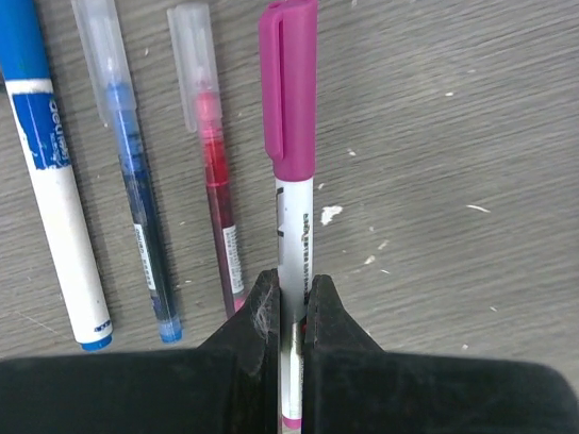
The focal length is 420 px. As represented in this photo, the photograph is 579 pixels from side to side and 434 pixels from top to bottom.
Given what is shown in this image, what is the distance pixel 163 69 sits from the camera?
16.1cm

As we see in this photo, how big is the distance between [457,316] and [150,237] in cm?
14.4

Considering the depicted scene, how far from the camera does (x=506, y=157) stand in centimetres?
17.3

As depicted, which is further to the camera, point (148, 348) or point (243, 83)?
point (148, 348)

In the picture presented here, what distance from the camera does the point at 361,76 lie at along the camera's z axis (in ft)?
0.535

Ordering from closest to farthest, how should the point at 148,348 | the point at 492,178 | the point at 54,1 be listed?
the point at 54,1
the point at 492,178
the point at 148,348

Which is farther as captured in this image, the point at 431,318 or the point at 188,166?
the point at 431,318

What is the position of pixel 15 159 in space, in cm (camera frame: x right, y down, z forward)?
(-11.1, -2.3, 17.0)

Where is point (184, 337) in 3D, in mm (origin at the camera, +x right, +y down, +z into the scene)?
(-49, 57, 195)

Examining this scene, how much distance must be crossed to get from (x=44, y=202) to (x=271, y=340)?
0.121 meters

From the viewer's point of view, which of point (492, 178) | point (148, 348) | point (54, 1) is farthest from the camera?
point (148, 348)

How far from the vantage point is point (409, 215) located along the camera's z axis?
180 millimetres

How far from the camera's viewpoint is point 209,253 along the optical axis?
0.183 meters

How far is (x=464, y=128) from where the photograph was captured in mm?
170

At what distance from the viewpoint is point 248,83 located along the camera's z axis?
0.163 m

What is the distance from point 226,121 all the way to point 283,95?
0.076m

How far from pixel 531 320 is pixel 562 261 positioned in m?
0.032

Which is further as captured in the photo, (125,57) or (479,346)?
(479,346)

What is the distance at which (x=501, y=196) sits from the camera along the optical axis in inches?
7.01

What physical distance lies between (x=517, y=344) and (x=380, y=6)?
16.7 centimetres

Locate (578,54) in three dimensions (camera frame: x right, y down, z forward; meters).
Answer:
(0.113, -0.064, 0.162)

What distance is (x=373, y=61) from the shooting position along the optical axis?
6.37 inches

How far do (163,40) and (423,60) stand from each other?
0.099 metres
